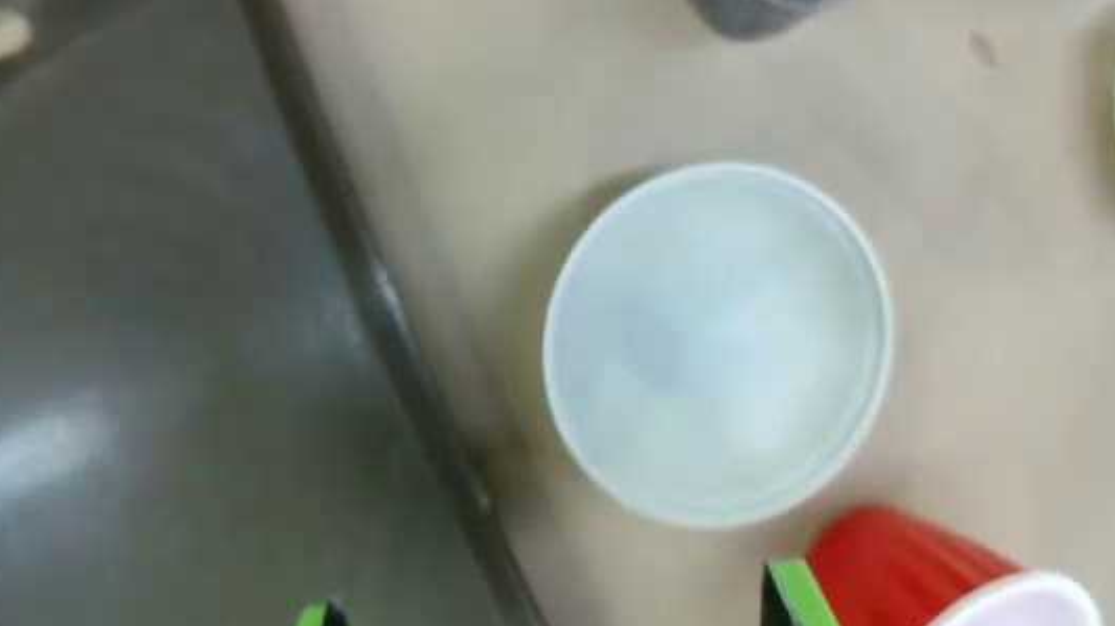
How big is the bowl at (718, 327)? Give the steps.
Real size ≈ 13.7 cm
Opposite edges: (717, 164), (717, 526)
Size in pixels = 526 - 164 = 362 px
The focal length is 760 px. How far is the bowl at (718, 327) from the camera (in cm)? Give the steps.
Depth = focal length * real size / size in pixels = 760 * 13.7 / 362 = 28.8 cm
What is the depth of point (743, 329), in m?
0.285
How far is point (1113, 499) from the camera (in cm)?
33.7
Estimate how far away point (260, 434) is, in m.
0.261
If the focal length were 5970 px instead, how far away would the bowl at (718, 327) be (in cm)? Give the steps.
Depth = focal length * real size / size in pixels = 5970 * 13.7 / 362 = 225.9 cm
